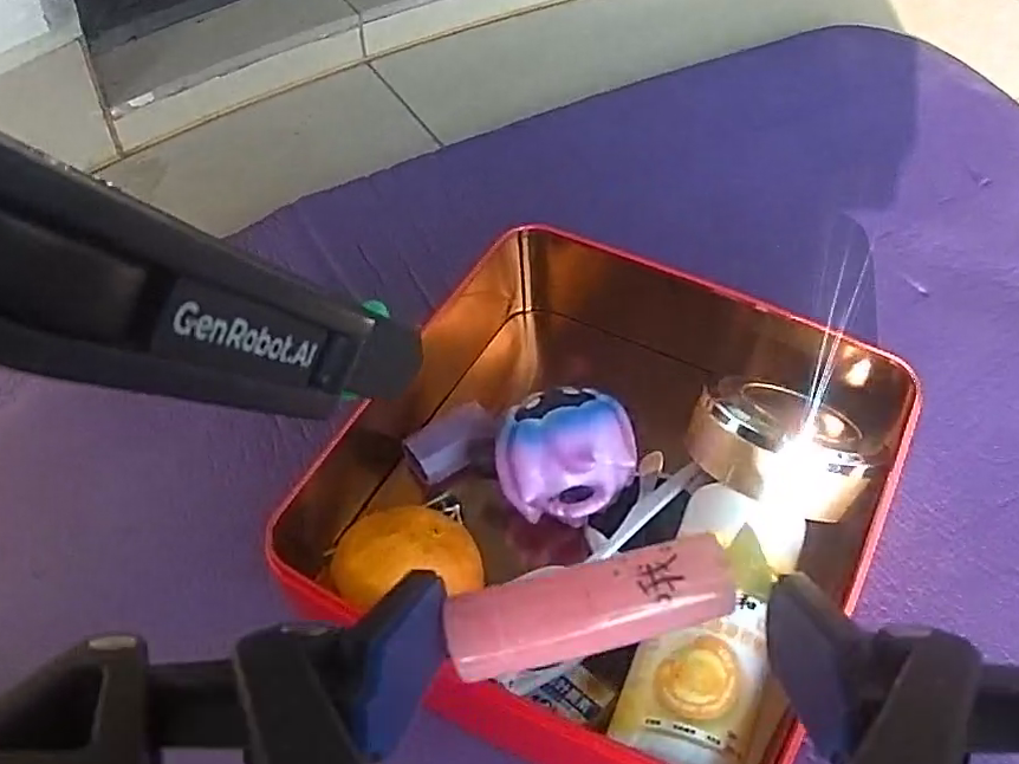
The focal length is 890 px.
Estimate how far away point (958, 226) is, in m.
0.46
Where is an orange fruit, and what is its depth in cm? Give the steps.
Pixel: (390, 542)
Edge pixels: (329, 566), (475, 542)
Size in the image = √((475 - 329)² + (566 - 542)²) = 148 px
Actual size ≈ 4.7 cm
Depth = focal length × actual size / size in the image = 890 × 4.7 / 148 = 28.3 cm
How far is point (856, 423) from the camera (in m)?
0.34
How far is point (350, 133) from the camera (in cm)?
52.1
